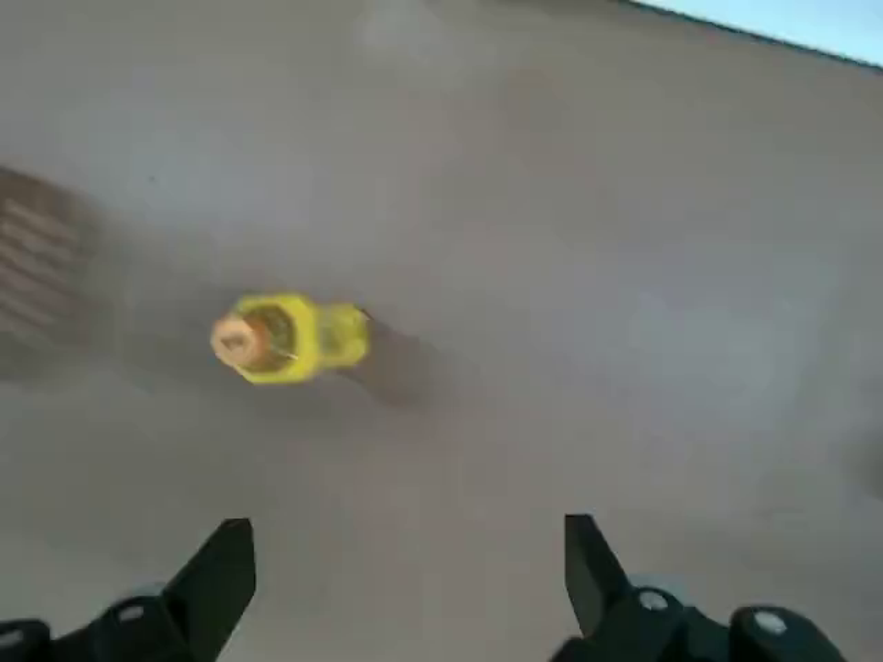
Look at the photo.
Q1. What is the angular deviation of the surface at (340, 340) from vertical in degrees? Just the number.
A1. 1

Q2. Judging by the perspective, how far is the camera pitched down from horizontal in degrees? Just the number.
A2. 85

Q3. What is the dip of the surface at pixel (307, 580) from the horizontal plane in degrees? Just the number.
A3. 0

